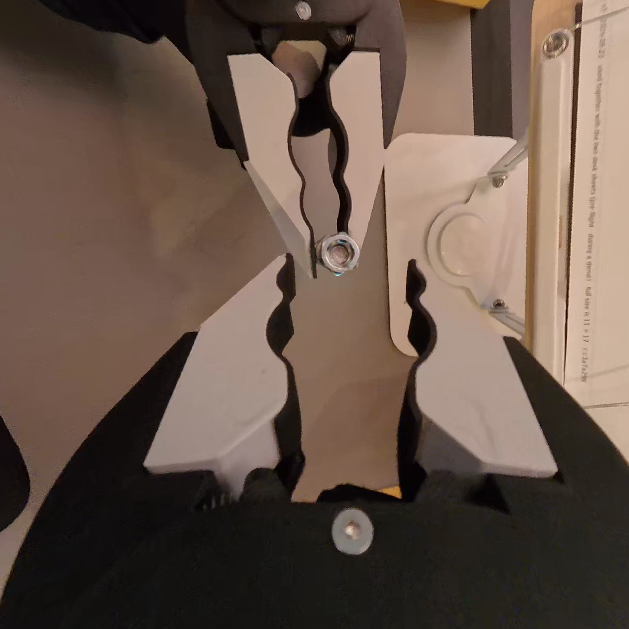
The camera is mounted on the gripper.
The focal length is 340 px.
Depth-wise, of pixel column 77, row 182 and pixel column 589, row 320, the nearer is pixel column 589, row 320.
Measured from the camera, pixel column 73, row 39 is 28.8 centimetres away.
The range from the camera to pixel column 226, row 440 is 7.0 centimetres.
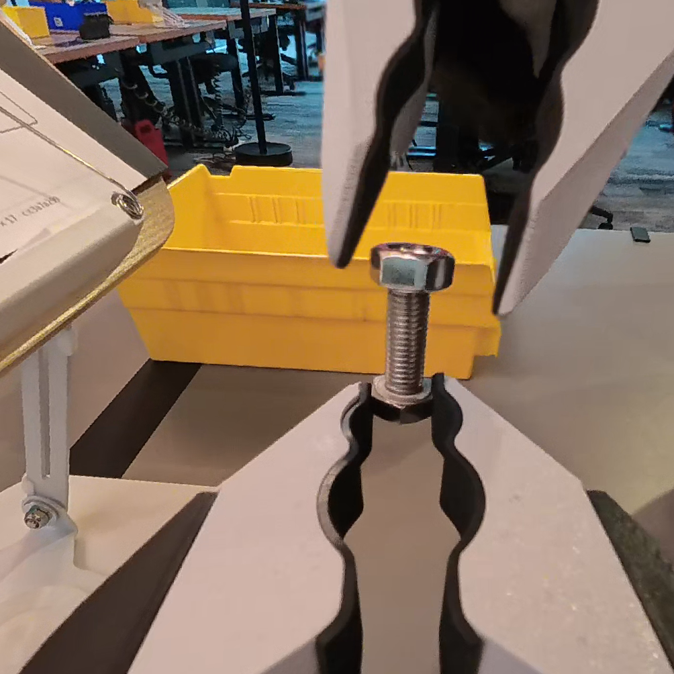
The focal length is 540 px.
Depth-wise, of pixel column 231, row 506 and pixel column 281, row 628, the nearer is pixel column 281, row 628.
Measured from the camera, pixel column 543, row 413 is 38.6 centimetres away.
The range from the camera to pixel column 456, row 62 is 18.7 centimetres.
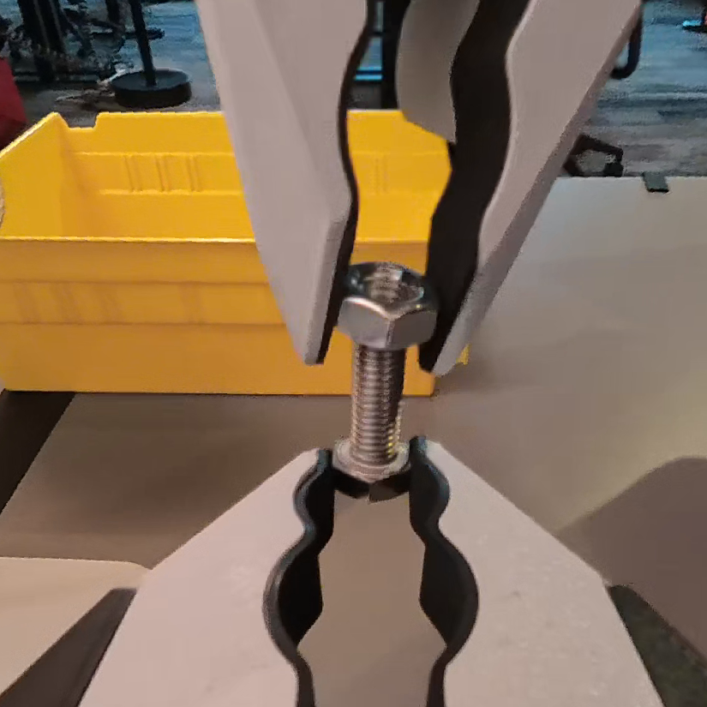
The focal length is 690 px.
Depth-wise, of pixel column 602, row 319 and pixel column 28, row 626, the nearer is pixel column 28, row 626.
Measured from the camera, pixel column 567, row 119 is 12.0 centimetres away.
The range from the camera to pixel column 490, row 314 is 50.8 centimetres.
